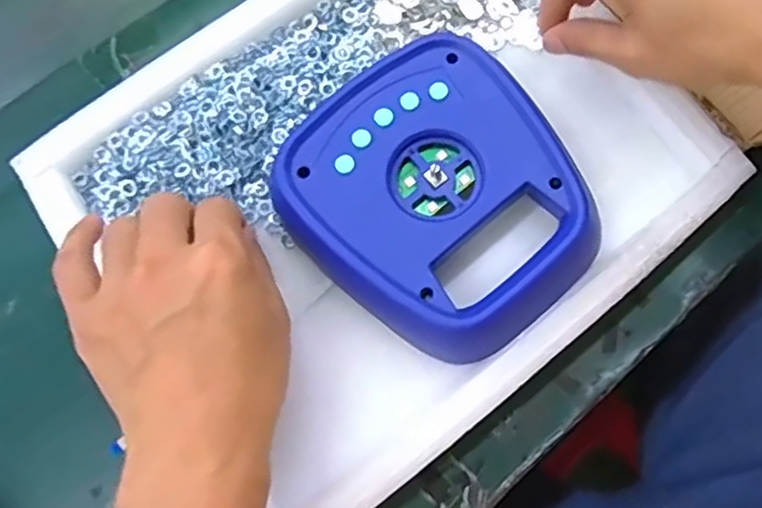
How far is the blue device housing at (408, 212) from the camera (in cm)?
38.5
